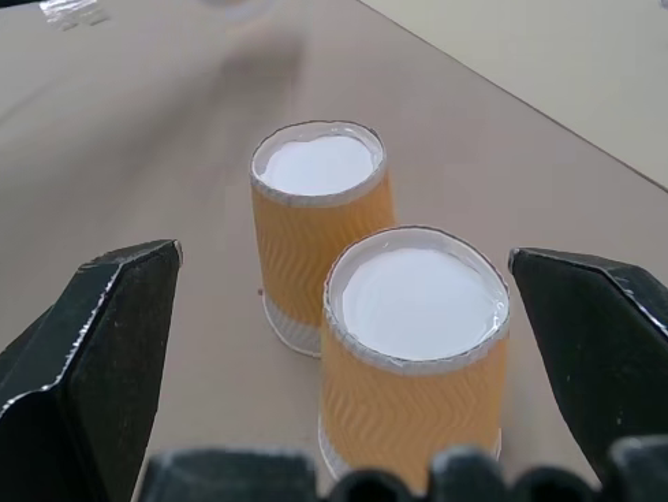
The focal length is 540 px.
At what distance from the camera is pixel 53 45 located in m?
0.503

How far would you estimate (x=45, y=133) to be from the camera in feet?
1.285

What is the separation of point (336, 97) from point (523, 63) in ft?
0.491

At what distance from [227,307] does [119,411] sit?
0.199 metres

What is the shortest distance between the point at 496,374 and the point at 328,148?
0.344 feet

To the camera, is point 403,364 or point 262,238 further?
point 262,238

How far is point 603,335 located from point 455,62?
39.5cm

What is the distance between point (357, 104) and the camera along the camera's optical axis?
393mm

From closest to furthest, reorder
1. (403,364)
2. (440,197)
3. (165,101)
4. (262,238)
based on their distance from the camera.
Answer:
(403,364)
(262,238)
(440,197)
(165,101)

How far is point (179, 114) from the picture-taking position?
400 mm

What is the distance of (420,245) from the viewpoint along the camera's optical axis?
173mm

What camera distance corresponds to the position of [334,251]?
0.675 ft

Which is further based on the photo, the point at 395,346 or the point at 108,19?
the point at 108,19

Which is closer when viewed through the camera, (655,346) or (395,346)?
(655,346)

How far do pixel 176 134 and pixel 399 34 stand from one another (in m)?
0.224

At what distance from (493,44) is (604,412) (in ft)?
1.401

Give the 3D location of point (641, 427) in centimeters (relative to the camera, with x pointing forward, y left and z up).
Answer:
(7.1, -3.9, -2.2)

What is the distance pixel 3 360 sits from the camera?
0.061 metres

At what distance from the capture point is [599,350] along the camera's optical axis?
0.258ft

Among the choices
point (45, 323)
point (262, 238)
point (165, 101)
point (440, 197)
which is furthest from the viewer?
point (165, 101)

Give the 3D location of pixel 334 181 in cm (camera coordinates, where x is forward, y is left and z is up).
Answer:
(19.7, 0.0, 2.6)

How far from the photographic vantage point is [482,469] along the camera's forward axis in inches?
2.16

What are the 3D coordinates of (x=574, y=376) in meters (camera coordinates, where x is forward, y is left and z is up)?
(0.086, -0.037, -0.019)
